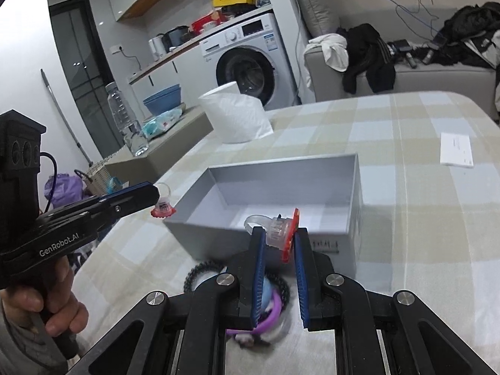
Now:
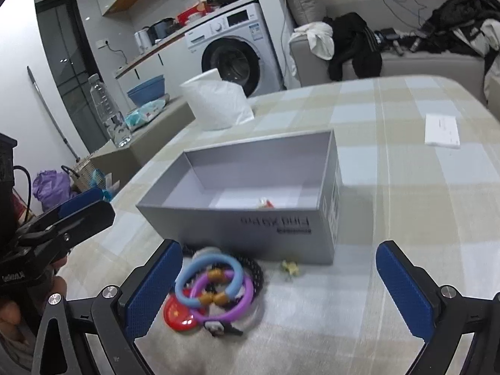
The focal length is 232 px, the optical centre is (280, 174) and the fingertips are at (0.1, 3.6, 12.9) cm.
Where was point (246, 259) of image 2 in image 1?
[274, 275]
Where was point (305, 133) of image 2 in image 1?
[331, 156]
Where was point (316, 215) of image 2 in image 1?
[346, 238]
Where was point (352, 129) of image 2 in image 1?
[371, 147]
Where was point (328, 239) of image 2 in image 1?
[353, 259]
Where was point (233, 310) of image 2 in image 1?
[263, 323]
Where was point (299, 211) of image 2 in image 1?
[331, 235]
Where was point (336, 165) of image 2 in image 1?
[359, 187]
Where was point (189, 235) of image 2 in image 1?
[214, 250]
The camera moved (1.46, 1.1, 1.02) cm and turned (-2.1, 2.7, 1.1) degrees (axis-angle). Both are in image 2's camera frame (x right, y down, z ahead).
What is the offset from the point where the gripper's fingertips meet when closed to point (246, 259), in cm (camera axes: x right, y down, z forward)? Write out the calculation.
In image 1: (274, 275)
Lens distortion: small
Without the rotation = (274, 275) rotated by (2.1, -2.7, -1.1) degrees = (265, 265)
Disparity in x = 265 - 246 = 19 px
Pixels from centre = 265 - 280 = -15 px
Depth = (focal length * move right - pixels from centre * move ahead) / disparity = (232 * 1.46 - (-15) * 1.02) / 19 = (338.72 - (-15.3)) / 19 = 354.02 / 19 = 18.6 cm
Right of the camera ~ -2.9 cm
Down from the camera ~ 7.2 cm
From the fingertips = (right, down, depth) - fingertips = (-2.9, 7.2, 18.6) - (0.1, 3.6, 12.9) = (-3.0, 3.6, 5.7) cm
Between the fingers? no
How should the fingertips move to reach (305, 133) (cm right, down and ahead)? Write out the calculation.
In image 1: (331, 156)
Lens distortion: small
Without the rotation = (331, 156) rotated by (2.1, -2.7, -1.1) degrees = (319, 147)
Disparity in x = 319 - 305 = 14 px
Pixels from centre = 319 - 280 = 39 px
Depth = (focal length * move right - pixels from centre * move ahead) / disparity = (232 * 1.46 - 39 * 1.02) / 14 = (338.72 - 39.78) / 14 = 298.94 / 14 = 21.4 cm
Right of the camera = (x - centre x) * depth / focal length = (305 - 280) * 21.4 / 232 = 2.3 cm
Down from the camera = (y - centre y) * depth / focal length = (133 - 174) * 21.4 / 232 = -3.8 cm
From the fingertips = (right, down, depth) - fingertips = (2.3, -3.8, 21.4) - (0.1, 3.6, 12.9) = (2.2, -7.4, 8.5) cm
Between the fingers? no
